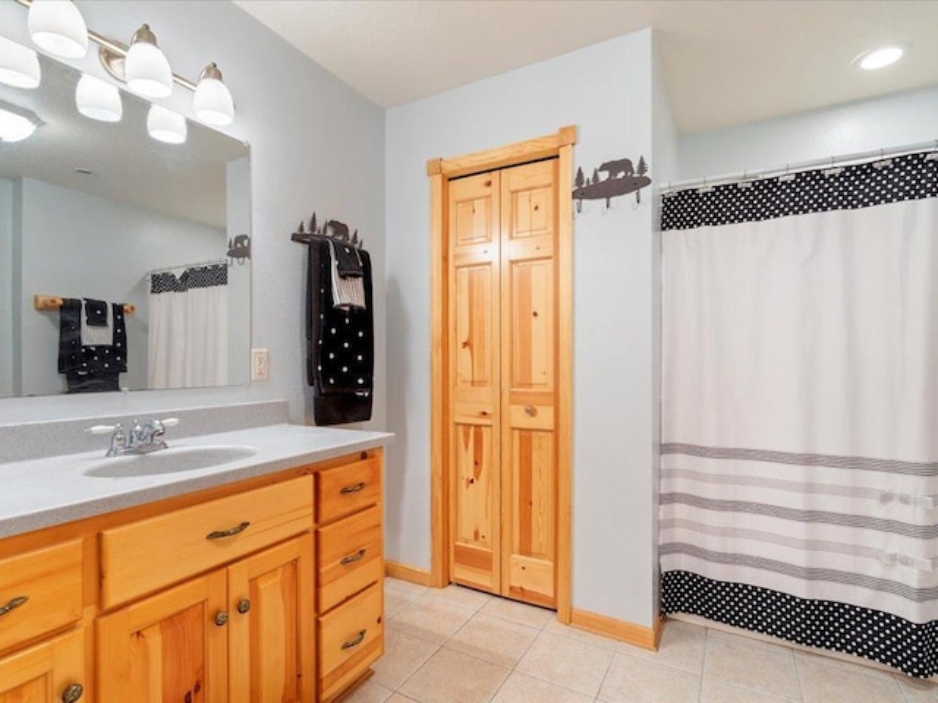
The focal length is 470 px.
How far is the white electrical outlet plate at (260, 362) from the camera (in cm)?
182.7
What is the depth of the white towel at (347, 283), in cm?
198.6
